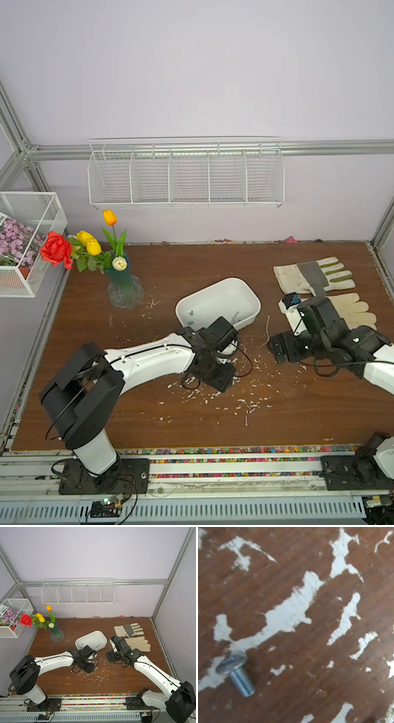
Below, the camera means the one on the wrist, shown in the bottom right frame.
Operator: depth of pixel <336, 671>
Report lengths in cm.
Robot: 10.9cm
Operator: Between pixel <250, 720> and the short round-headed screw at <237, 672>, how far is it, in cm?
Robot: 2.3cm
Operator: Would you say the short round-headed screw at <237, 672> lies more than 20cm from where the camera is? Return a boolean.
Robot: false
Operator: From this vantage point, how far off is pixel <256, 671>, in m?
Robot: 0.112m
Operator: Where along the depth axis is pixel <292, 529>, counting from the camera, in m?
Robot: 0.103m
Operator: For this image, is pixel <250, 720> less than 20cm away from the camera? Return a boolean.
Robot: true
